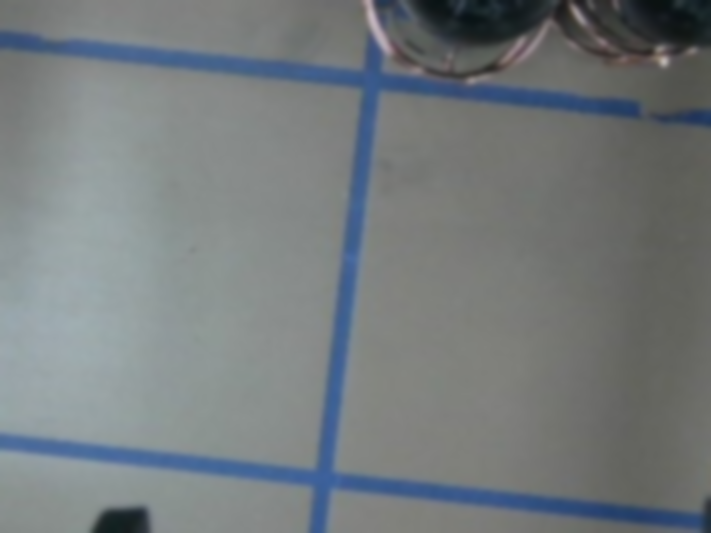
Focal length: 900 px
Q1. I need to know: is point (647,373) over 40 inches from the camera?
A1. no

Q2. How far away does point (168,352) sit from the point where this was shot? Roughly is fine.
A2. 21 inches

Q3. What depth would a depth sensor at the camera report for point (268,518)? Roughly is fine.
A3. 22 inches

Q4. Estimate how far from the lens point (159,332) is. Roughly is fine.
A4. 21 inches

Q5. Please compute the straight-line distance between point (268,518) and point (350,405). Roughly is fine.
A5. 3 inches

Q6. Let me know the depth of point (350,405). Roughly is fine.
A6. 21 inches

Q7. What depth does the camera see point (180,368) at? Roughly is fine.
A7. 21 inches

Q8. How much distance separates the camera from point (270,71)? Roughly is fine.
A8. 20 inches

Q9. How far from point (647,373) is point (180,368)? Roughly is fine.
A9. 11 inches

